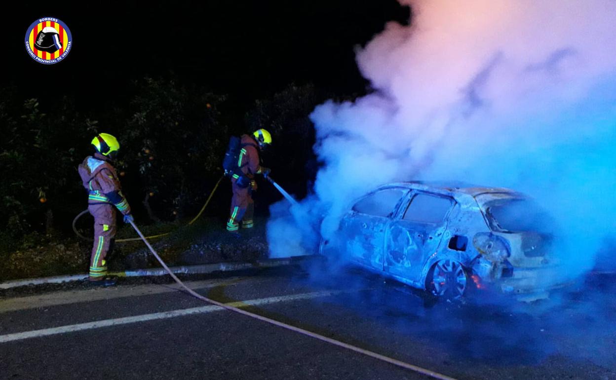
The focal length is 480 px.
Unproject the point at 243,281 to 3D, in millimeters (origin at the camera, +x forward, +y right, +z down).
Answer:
(6656, -899, 1262)

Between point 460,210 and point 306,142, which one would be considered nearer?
point 460,210

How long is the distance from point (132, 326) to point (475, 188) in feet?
13.3

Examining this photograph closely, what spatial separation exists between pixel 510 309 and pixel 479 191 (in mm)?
1360

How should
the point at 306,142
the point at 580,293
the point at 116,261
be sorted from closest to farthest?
the point at 580,293, the point at 116,261, the point at 306,142

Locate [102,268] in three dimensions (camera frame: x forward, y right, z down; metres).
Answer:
(6.39, -2.73, 1.05)

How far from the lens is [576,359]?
421 centimetres

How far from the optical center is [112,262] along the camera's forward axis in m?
7.41

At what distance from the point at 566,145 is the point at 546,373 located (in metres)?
4.89

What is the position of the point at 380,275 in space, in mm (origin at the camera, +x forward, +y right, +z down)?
(6480, 976, 1155)

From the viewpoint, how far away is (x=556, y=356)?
425 cm

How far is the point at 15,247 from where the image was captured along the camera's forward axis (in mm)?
7422

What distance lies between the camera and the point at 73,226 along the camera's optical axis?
6742 millimetres

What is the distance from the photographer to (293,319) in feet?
16.6

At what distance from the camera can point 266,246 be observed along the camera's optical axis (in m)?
8.52

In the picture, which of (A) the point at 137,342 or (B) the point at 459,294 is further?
(B) the point at 459,294

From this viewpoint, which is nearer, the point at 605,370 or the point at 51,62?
the point at 605,370

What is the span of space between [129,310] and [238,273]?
7.25 ft

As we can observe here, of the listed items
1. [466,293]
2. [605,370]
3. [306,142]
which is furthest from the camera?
[306,142]

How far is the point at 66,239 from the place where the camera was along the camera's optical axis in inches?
320

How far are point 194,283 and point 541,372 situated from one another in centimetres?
434

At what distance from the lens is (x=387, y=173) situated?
7.85m

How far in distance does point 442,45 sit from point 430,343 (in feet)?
16.4
